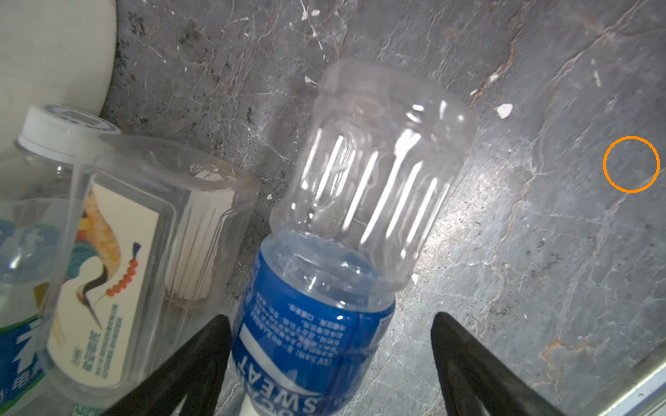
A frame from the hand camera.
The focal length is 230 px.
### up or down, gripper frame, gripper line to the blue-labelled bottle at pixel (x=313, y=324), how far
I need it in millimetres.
Up: 18 millimeters.

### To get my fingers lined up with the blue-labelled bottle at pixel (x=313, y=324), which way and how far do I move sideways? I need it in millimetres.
Left: 6 millimeters.

